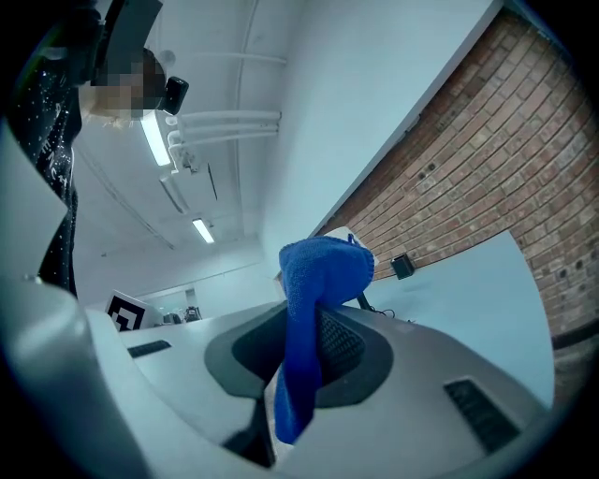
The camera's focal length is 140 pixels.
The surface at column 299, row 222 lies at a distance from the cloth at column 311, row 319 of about 164.5 cm.
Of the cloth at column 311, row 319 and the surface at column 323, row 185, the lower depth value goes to the cloth at column 311, row 319.
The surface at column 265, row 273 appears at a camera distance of 443.4 cm.
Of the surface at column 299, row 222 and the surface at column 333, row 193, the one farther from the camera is the surface at column 299, row 222.
